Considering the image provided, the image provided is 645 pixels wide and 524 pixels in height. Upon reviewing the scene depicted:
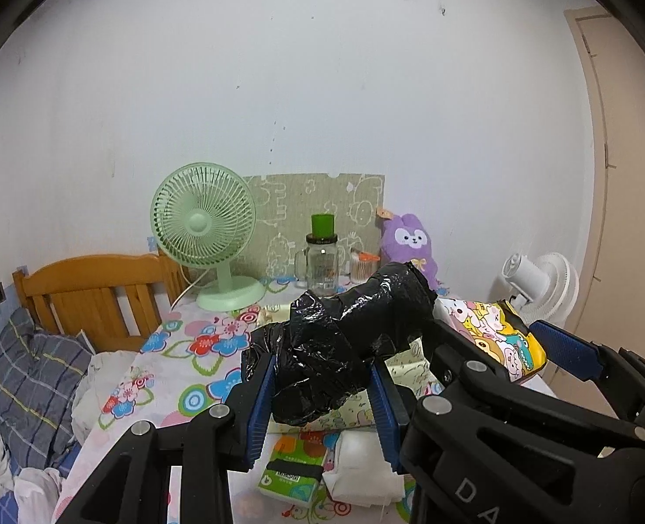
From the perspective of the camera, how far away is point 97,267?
2.066 ft

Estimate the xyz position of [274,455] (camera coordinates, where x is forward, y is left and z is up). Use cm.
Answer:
(22.0, 4.9, -19.5)

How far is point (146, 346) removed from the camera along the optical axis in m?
0.42

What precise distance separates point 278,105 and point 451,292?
25.72 inches

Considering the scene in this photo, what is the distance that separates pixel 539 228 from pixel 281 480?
111.5 cm

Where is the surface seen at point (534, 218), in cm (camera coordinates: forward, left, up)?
(77.1, -78.7, 18.8)

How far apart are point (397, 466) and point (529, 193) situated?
104.8 cm

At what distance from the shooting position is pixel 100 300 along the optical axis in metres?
0.67

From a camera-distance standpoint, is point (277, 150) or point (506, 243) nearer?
point (277, 150)

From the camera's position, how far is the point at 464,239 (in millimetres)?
769

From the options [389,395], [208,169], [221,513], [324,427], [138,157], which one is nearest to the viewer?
[221,513]

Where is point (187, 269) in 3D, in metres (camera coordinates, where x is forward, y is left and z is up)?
(0.701, 0.384, -0.014)

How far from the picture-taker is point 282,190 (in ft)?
2.23

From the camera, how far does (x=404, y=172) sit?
69.2 centimetres

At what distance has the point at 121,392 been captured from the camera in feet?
0.97

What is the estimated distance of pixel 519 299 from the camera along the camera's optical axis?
0.68m

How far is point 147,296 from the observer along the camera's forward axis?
68.3cm

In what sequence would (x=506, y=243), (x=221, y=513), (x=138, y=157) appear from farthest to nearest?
1. (x=506, y=243)
2. (x=138, y=157)
3. (x=221, y=513)

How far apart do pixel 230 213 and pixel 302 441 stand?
390 millimetres

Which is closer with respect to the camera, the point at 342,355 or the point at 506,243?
the point at 342,355

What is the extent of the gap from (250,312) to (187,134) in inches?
19.71

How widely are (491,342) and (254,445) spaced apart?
106 millimetres

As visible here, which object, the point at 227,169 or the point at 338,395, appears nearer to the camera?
the point at 338,395
